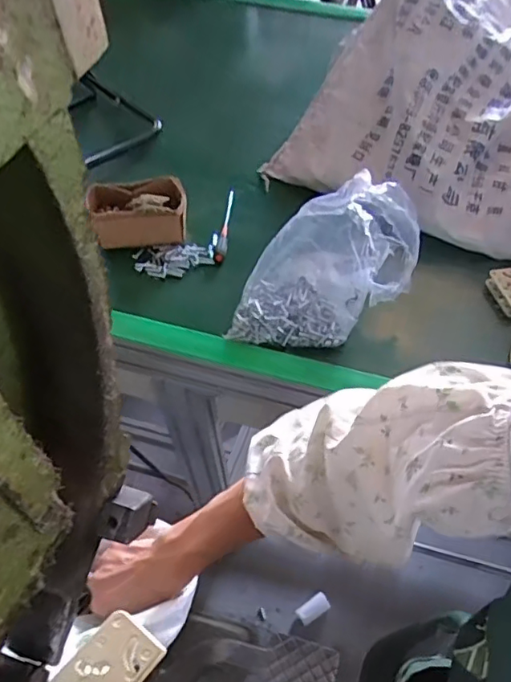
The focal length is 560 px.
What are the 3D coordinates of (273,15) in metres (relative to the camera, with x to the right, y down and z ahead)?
(0.052, -0.850, 1.596)

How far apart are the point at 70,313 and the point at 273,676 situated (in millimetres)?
1113

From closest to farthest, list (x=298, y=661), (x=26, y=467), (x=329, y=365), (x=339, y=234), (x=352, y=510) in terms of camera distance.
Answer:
(x=26, y=467) < (x=352, y=510) < (x=339, y=234) < (x=329, y=365) < (x=298, y=661)

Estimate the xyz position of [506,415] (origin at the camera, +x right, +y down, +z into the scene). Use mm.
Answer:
(136, 40, 291)

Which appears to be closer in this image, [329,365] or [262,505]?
[262,505]

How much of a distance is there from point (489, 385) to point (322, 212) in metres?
0.429

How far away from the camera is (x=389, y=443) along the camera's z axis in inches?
14.02

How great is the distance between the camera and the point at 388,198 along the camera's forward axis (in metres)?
0.724

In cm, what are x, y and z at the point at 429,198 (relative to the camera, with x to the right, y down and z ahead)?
(26.6, -21.5, 86.8)

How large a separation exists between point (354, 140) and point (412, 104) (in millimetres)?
102

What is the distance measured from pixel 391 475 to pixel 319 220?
41.3 cm

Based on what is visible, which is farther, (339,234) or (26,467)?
(339,234)

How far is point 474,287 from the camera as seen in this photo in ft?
2.805

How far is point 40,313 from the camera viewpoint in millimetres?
218

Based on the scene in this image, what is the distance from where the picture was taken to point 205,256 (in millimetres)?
911

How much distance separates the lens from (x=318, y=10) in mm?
1503

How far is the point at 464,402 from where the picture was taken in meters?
0.315

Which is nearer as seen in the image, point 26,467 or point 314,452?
point 26,467

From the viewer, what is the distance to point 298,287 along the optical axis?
0.813 meters

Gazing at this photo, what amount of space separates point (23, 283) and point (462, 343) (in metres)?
0.756

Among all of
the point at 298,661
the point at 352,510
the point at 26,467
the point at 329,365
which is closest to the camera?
the point at 26,467

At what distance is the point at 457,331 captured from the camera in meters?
0.844

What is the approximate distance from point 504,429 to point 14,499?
9.26 inches
